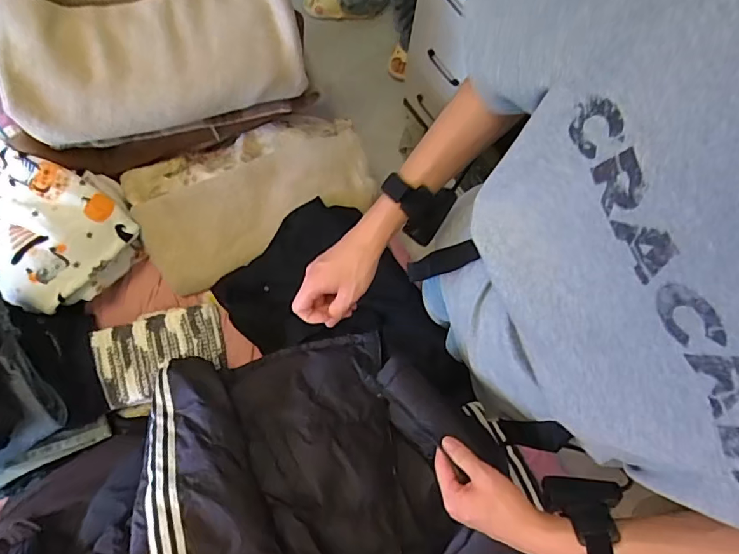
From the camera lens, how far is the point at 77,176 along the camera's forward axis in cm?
88.9

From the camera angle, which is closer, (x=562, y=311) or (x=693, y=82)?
(x=693, y=82)

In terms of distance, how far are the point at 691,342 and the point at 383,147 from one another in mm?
1440

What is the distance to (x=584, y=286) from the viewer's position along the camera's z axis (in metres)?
0.37

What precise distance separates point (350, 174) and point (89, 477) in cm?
79.1

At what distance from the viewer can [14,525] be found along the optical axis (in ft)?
2.70

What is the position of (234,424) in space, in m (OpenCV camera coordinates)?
(-0.234, 0.254, 0.816)

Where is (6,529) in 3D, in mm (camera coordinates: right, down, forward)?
(-643, 448, 820)

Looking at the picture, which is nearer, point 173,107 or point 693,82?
point 693,82

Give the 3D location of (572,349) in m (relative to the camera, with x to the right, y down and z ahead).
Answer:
(0.155, 0.056, 0.377)

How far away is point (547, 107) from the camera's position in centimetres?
35.9

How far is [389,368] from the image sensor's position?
1.930 ft

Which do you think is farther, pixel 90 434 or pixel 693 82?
pixel 90 434

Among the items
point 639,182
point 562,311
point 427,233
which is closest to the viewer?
point 639,182

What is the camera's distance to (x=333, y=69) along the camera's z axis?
1699mm

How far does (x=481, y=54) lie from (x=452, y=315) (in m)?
0.31

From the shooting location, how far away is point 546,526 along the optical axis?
0.46 meters

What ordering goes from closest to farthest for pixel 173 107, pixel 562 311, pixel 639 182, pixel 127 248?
pixel 639 182
pixel 562 311
pixel 173 107
pixel 127 248

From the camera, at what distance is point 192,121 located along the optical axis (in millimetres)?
930

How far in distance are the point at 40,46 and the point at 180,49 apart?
221 millimetres

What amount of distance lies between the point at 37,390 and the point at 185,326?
28.1 centimetres

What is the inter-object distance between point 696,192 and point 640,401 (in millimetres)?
150

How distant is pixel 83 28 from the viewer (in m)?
0.81
